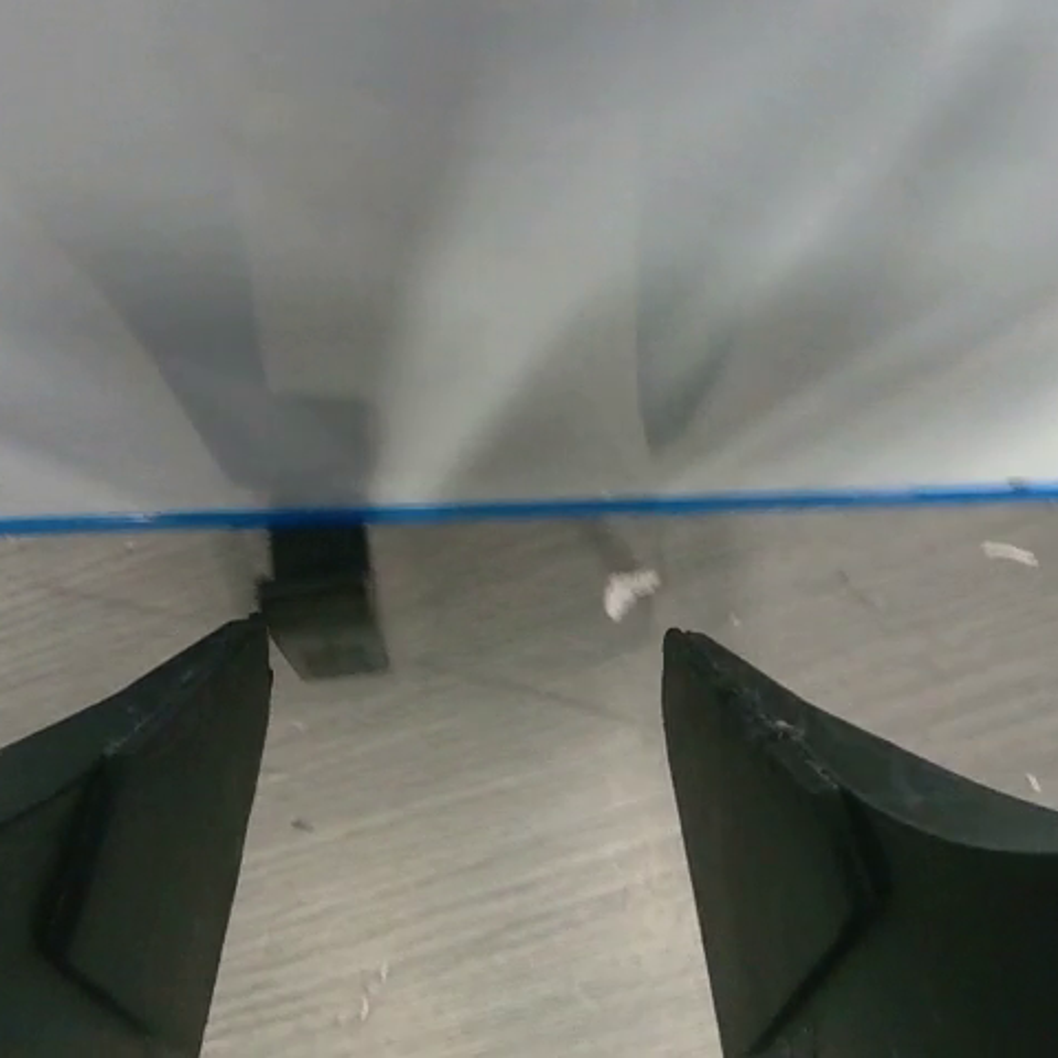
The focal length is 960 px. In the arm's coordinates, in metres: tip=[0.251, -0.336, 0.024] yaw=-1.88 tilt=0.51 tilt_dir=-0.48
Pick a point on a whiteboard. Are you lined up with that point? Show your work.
Whiteboard: at (184, 263)
Spot straight below the gripper: (458, 629)
Offset right in the picture ≈ -0.037 m
Offset up in the picture ≈ 0.059 m
Picture right, in the arm's axes = (cos(yaw), sin(yaw)) = (cos(-1.88), sin(-1.88)) = (-0.304, -0.953)
Picture up, in the arm's axes = (-sin(yaw), cos(yaw)) = (0.953, -0.304)
Move = offset right × picture right + offset up × picture up = -0.037 × (-0.304, -0.953) + 0.059 × (0.953, -0.304) = (0.067, 0.017) m
Target = tip + move = (0.251, -0.336) + (0.067, 0.017) = (0.318, -0.319) m
Length of the move = √(0.067² + 0.017²) = 0.069 m
Lined up (within 0.02 m)? 0.069 ≥ 0.02, so no
